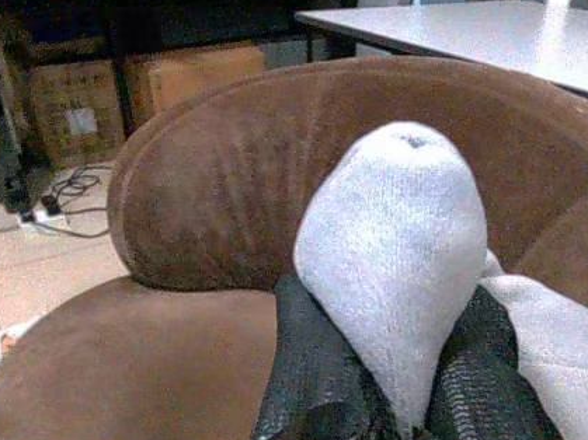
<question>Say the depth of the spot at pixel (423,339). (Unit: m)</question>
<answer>0.064 m</answer>
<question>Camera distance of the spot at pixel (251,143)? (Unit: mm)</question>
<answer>846 mm</answer>
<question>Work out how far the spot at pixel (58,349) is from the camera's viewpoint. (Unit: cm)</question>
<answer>75.5 cm</answer>
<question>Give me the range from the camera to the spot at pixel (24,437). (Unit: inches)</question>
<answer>24.8 in</answer>
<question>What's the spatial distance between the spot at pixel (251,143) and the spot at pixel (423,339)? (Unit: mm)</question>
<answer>795 mm</answer>
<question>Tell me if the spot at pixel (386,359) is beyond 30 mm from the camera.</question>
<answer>yes</answer>
